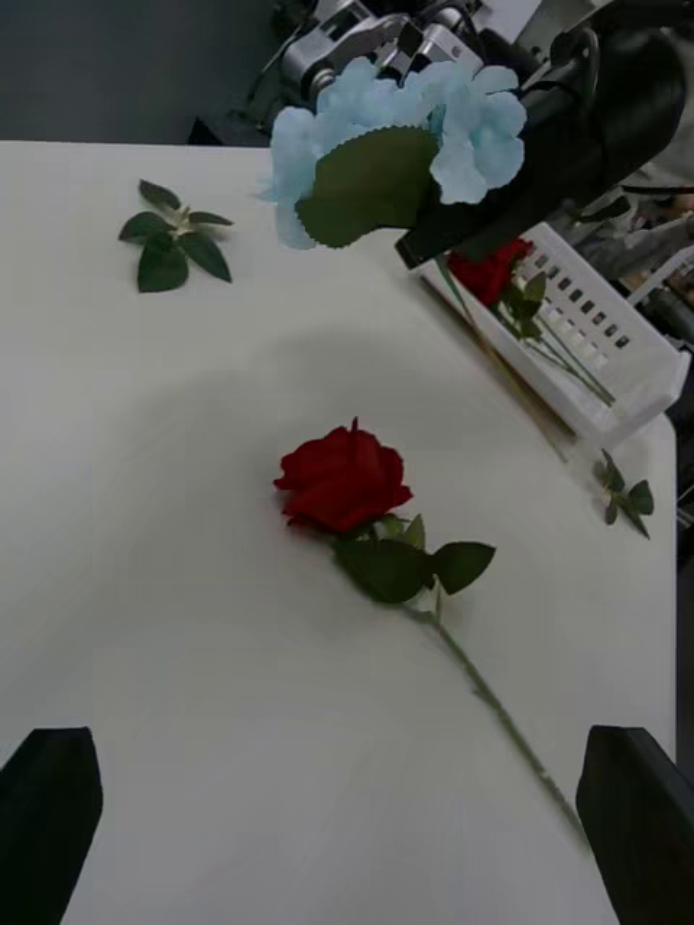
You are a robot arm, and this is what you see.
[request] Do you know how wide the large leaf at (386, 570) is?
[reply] 55mm
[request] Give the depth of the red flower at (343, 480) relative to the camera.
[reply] 343mm
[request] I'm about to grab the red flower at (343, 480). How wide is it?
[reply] 82mm
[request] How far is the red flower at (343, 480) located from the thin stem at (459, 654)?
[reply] 146mm
